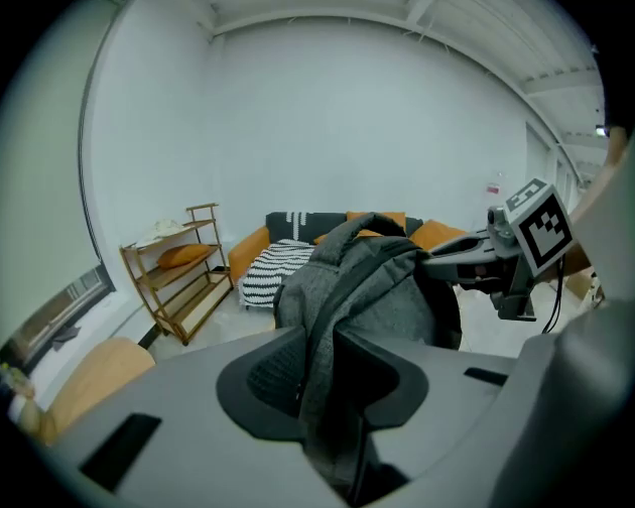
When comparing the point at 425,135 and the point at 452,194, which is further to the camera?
the point at 452,194

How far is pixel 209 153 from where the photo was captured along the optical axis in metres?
1.352

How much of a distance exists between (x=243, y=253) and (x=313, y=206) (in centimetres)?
88.9

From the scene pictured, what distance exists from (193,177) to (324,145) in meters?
1.436

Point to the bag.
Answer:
[376,290]

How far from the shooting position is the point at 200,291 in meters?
1.446

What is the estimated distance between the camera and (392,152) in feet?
4.351

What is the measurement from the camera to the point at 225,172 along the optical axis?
4.779 ft

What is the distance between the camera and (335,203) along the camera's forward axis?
1.573m

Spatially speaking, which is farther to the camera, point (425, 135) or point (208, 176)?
point (208, 176)

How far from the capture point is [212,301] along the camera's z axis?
1343 mm

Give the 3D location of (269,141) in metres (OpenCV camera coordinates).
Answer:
(-0.501, -1.164, 1.337)

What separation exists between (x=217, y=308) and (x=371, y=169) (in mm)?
2140

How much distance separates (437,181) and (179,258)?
267.3cm

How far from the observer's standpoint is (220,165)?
4.658ft

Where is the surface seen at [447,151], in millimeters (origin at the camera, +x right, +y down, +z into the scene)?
(1491, -1195, 1234)

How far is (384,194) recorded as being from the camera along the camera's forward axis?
1.503 m
